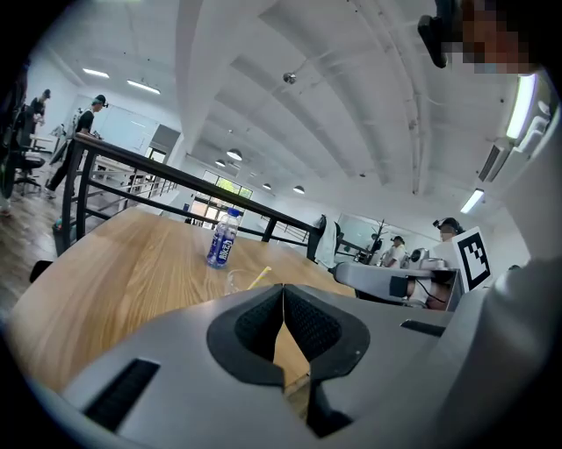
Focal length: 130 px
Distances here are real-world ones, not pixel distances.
- How far would I have to move to get from point (185, 274) to point (159, 249) in a straight line?
- Close to 0.15 m.
- Tell which is farther away: point (226, 256) or point (267, 109).
- Point (267, 109), by depth.
- Point (185, 274) vs point (305, 112): is the first one nearer the camera? (Y/N)
- Y
